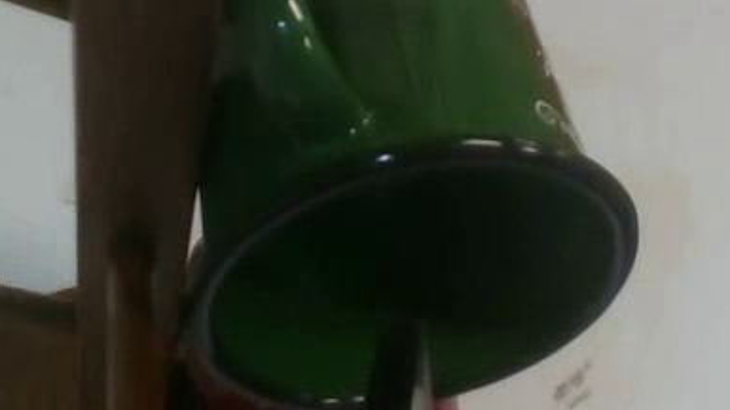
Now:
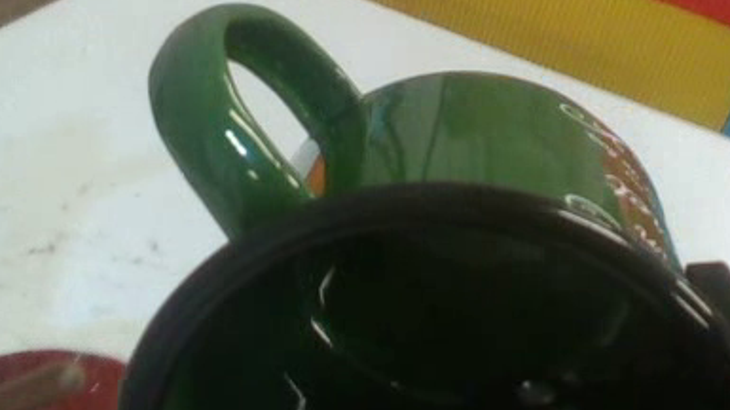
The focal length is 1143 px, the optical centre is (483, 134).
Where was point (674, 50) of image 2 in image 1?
out of view
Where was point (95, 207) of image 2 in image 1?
hidden
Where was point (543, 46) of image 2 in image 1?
out of view
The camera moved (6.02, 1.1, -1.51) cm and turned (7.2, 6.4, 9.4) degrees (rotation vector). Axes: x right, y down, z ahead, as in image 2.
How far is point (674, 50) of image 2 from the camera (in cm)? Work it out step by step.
In image 1: out of view, so can't triangulate
Depth by eye: about 100.9 cm
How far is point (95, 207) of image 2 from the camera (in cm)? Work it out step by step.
In image 1: hidden, so can't triangulate
Depth by eye: about 55.5 cm
